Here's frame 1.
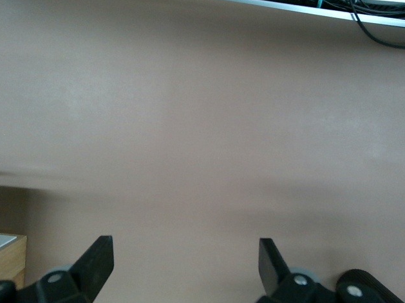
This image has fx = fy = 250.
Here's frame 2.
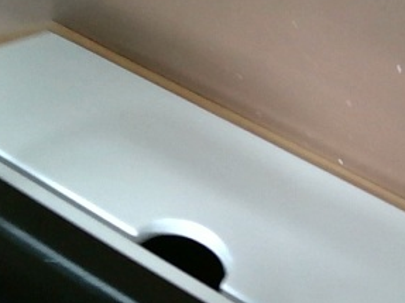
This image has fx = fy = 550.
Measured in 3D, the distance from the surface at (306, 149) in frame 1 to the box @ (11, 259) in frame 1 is six hundred sixty-two millimetres.
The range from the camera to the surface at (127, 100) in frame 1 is five hundred twenty-seven millimetres.
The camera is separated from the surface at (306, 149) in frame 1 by five hundred forty millimetres.
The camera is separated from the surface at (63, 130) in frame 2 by two hundred sixty-two millimetres.
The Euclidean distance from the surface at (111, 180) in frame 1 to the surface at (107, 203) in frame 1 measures fifty-four millimetres.
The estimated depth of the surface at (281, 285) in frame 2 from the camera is two hundred eight millimetres.
